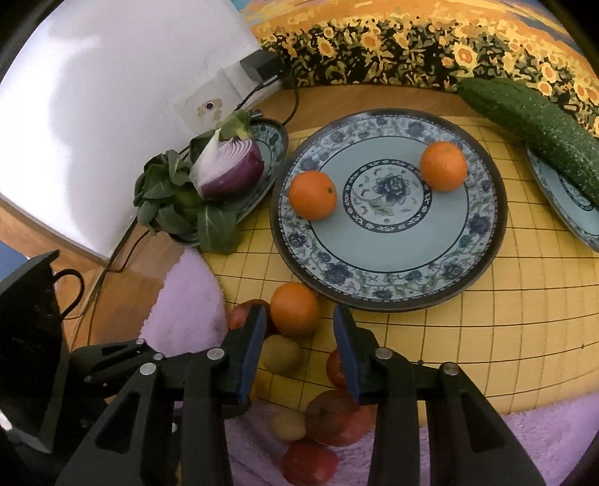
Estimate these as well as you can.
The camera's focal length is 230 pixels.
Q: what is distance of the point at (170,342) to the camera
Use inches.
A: About 7.3 inches from the camera.
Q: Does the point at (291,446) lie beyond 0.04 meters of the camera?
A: Yes
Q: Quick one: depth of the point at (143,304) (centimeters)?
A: Somewhere near 24.7 centimeters.
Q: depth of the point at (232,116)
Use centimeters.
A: Approximately 22.3 centimeters.
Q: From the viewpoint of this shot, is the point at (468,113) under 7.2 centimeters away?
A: No
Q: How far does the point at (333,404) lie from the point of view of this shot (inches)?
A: Maybe 3.3 inches.
